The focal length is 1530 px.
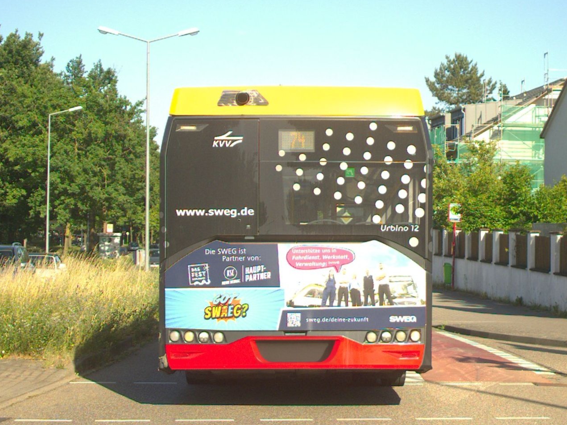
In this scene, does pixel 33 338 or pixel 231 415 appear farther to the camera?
pixel 33 338

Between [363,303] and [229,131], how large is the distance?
1.95 metres

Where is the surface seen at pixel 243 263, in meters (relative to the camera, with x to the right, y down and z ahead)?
(-0.36, 0.46, 13.74)

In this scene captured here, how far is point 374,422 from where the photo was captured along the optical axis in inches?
559

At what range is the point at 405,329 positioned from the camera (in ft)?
45.0

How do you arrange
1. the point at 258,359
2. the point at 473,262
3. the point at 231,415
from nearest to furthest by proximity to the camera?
the point at 258,359, the point at 231,415, the point at 473,262

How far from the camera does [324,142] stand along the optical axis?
13.8 metres

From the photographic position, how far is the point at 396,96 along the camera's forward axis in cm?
1385

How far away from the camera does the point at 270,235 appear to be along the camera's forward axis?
13.8 m

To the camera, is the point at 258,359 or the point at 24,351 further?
the point at 24,351

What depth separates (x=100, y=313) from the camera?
70.9 feet

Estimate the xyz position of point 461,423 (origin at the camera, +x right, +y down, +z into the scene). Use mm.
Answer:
(1634, 1933, 13999)

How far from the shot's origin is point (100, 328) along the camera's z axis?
2091 centimetres

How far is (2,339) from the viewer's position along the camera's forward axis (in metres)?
19.4

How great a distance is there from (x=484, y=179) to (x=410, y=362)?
36.5 m

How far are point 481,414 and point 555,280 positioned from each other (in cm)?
2464

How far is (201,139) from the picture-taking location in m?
13.8

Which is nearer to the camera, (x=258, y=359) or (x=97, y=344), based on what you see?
(x=258, y=359)

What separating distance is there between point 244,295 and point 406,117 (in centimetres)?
216

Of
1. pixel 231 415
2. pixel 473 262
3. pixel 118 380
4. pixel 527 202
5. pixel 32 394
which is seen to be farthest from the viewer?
pixel 473 262

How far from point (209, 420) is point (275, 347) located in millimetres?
1112

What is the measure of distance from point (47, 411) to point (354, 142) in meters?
4.15

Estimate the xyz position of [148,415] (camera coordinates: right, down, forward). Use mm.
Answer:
(-1298, 1940, 14766)
